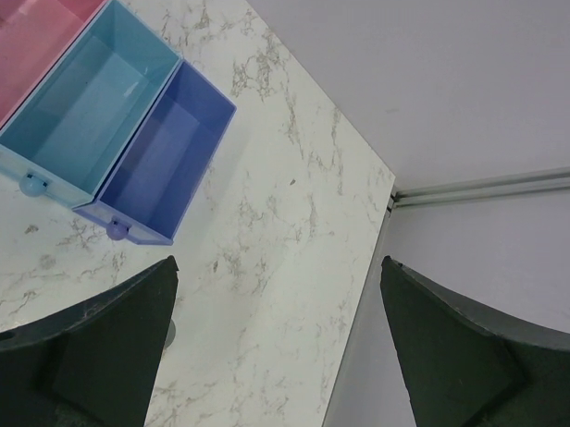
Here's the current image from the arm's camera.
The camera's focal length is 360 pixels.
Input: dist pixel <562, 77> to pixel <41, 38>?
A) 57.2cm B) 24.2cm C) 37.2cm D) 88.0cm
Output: A) 57.2cm
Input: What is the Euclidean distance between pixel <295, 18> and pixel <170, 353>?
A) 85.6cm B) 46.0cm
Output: B) 46.0cm
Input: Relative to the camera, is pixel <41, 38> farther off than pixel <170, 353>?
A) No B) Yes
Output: A) No
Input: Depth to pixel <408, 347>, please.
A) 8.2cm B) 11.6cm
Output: B) 11.6cm
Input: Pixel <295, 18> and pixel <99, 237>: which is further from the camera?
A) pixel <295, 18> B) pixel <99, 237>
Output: A) pixel <295, 18>
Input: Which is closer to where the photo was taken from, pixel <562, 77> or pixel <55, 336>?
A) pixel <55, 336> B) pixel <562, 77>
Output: A) pixel <55, 336>
